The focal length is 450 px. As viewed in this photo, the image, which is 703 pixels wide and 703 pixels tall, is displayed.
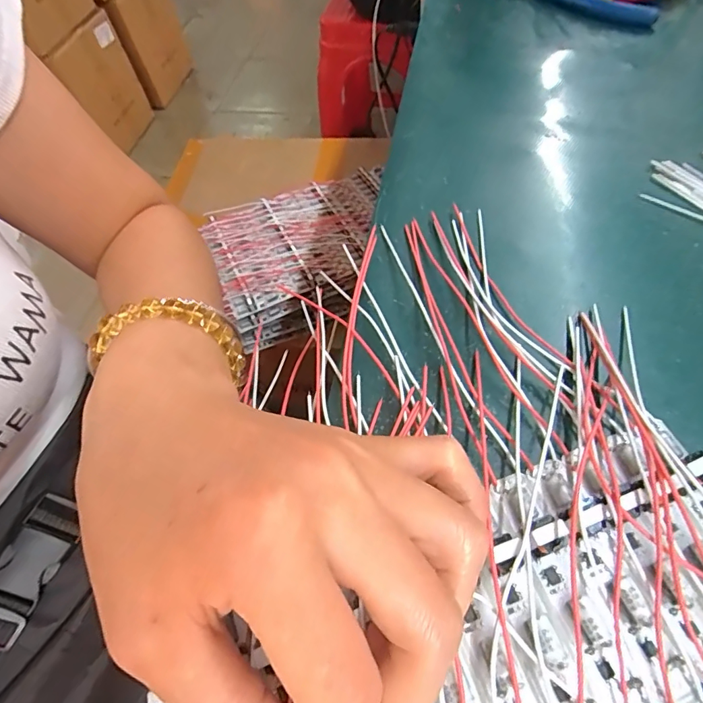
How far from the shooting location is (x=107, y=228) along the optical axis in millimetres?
295

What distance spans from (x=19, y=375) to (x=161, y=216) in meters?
0.128

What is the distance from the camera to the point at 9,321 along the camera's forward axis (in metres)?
0.209

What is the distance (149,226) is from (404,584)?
272mm

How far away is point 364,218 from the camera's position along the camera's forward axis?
58.1 cm

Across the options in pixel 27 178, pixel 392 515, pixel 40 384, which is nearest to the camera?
pixel 392 515

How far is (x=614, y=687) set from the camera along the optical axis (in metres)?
0.124

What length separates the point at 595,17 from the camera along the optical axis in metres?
0.321

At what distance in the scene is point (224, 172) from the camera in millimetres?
919

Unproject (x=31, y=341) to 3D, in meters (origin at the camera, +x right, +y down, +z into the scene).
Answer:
(-0.150, -0.004, 0.217)

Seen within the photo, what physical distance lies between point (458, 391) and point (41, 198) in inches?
10.96

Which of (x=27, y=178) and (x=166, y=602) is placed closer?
(x=166, y=602)

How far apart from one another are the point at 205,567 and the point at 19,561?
220mm

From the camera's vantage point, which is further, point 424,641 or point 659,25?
point 659,25

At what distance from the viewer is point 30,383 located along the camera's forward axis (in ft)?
0.710

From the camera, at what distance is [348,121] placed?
1590 mm

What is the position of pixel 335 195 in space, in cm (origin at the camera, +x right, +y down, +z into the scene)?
(-2.1, -21.7, 63.4)

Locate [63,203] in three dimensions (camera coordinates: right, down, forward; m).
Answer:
(-0.177, -0.091, 0.286)

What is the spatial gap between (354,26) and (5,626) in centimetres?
110.3

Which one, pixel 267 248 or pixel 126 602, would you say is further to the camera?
pixel 267 248

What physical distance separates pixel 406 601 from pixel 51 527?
232mm

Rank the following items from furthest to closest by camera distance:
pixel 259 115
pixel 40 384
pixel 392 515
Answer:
1. pixel 259 115
2. pixel 40 384
3. pixel 392 515

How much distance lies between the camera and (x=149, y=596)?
0.328 feet
